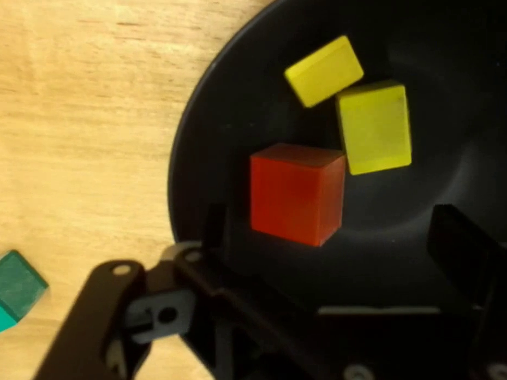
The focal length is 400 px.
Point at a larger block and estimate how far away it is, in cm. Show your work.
Location: (375, 131)
Opposite edges: (341, 133), (408, 121)
Span in the image = √((408 − 341)² + (133 − 121)²) = 68 px
Physical span ≈ 2.8 cm
Depth = focal length × physical span / span in the image = 400 × 2.8 / 68 = 16.5 cm
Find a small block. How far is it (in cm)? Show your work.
Location: (325, 70)
Opposite edges: (293, 91), (355, 55)
Span in the image = √((355 − 293)² + (91 − 55)²) = 72 px
Physical span ≈ 2.8 cm
Depth = focal length × physical span / span in the image = 400 × 2.8 / 72 = 15.6 cm
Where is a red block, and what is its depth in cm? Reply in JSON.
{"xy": [288, 196], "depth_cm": 16.8}
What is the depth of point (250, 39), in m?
0.137
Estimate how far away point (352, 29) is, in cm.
16.4
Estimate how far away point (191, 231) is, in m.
0.164
